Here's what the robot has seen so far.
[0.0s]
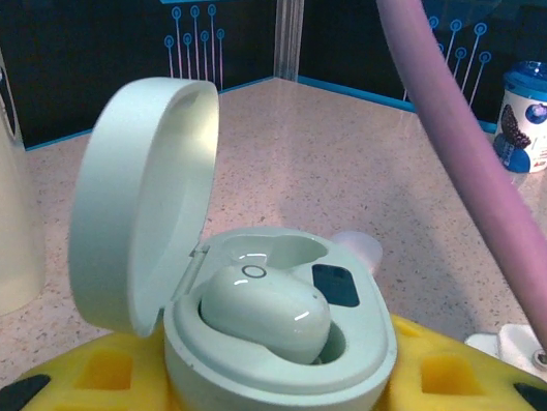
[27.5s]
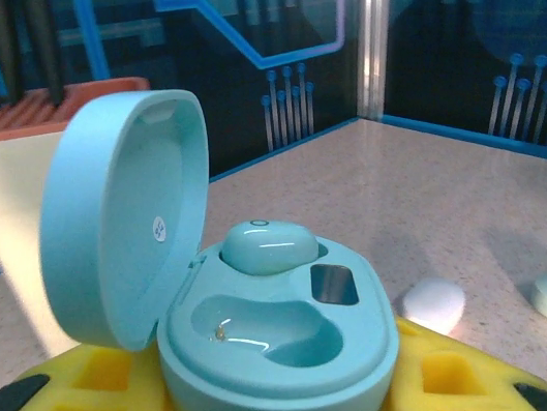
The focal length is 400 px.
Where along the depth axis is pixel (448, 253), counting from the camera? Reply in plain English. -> In this image, the depth of pixel (448, 253) is roughly 42.7 cm.
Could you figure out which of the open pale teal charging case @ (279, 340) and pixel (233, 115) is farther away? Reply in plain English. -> Out of the open pale teal charging case @ (279, 340) and pixel (233, 115), the one further from the camera is pixel (233, 115).
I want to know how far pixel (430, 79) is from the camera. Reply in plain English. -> Pixel (430, 79) appears at a camera distance of 76.8 cm.
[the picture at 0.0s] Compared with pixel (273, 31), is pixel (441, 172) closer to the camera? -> yes
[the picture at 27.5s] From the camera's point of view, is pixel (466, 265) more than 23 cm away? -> yes
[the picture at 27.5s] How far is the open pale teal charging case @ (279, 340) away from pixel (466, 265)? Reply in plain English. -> distance from the open pale teal charging case @ (279, 340) to pixel (466, 265) is roughly 39.4 cm
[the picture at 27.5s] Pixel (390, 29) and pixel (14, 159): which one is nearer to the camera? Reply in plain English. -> Of pixel (390, 29) and pixel (14, 159), the camera is closer to pixel (14, 159).
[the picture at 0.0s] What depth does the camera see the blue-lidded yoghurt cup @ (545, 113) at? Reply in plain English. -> The depth of the blue-lidded yoghurt cup @ (545, 113) is 42.0 cm.
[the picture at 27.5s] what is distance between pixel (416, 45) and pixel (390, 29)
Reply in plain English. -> A straight line from pixel (416, 45) to pixel (390, 29) would be 6.5 cm long.
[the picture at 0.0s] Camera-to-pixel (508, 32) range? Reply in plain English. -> The camera is separated from pixel (508, 32) by 57.7 cm.
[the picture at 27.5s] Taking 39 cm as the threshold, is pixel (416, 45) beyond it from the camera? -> yes
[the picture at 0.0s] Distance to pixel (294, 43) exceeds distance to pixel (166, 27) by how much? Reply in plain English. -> Along the viewing axis, pixel (294, 43) lies beyond pixel (166, 27) by 19.8 cm.
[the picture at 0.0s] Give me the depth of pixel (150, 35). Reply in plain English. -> The distance from the camera to pixel (150, 35) is 56.8 cm.
